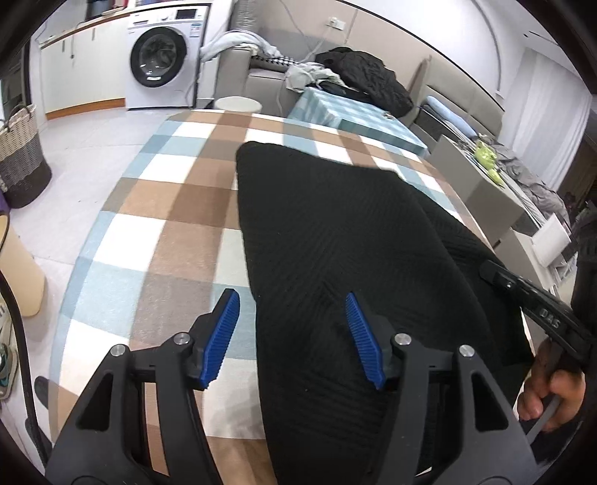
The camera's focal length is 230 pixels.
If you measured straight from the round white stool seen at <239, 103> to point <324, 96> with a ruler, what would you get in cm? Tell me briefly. Estimated: 52.7 cm.
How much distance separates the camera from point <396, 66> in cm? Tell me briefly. Somewhere near 208.1 cm.
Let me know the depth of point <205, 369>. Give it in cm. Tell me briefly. The camera is 6.5 cm from point <205, 369>.
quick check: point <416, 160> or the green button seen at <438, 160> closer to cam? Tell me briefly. I can't find the green button in this picture.
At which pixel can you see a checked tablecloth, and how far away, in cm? <168, 243>, 21.3 cm
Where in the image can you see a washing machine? <161, 63>
